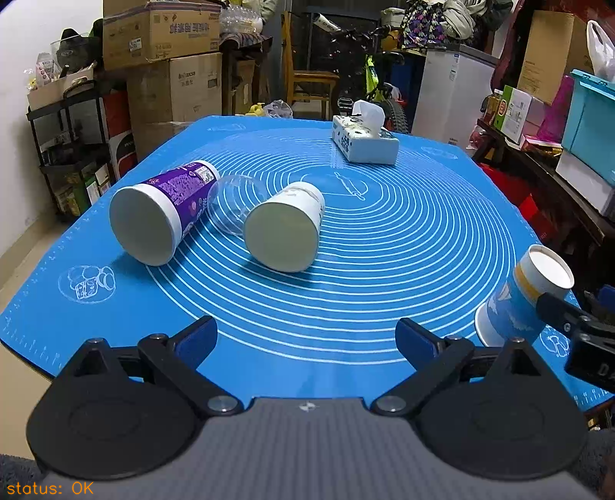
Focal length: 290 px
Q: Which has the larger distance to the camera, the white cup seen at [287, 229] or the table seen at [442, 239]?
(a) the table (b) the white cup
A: (a) the table
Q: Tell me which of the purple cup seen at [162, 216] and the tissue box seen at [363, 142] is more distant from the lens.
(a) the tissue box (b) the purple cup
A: (a) the tissue box
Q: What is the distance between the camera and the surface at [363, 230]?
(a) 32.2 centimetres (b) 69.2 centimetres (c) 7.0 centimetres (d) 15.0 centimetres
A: (a) 32.2 centimetres
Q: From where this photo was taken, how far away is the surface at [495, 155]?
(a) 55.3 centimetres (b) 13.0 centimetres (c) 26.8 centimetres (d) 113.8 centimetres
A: (d) 113.8 centimetres
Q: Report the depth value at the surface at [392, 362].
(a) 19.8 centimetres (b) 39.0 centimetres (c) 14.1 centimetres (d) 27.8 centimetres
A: (a) 19.8 centimetres
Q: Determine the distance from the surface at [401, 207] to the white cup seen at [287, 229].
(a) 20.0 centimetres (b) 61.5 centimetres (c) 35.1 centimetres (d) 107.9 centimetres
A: (a) 20.0 centimetres
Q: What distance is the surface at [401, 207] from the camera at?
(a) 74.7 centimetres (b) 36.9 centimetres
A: (b) 36.9 centimetres
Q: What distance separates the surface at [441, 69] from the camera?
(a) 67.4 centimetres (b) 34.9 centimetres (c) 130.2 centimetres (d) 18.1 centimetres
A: (c) 130.2 centimetres
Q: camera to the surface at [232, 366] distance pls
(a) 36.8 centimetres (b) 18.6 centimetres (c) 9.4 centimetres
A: (b) 18.6 centimetres
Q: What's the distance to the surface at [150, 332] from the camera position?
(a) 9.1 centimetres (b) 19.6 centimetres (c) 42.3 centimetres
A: (b) 19.6 centimetres
